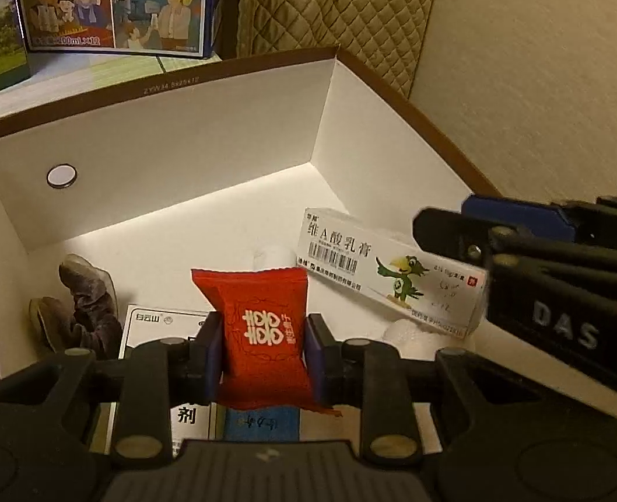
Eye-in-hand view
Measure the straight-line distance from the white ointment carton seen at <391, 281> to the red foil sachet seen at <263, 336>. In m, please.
~0.120 m
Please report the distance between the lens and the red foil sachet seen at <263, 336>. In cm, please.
~13.9 cm
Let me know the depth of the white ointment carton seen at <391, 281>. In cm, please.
~24.2 cm
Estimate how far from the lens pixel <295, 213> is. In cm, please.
~32.7 cm
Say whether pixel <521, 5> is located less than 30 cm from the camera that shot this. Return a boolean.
false
